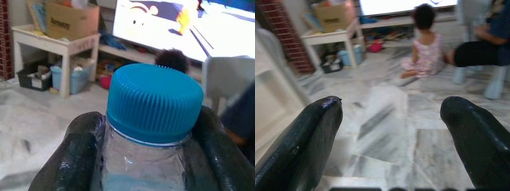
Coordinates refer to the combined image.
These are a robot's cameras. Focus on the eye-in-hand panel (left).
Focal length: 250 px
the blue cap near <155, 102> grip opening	0.027 meters
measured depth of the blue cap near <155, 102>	0.067 meters
